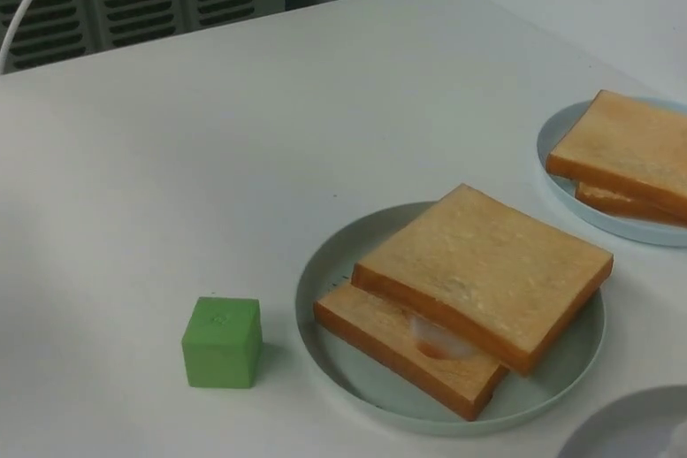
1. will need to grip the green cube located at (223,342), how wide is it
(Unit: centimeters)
4.4
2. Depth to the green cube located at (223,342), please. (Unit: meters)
0.430
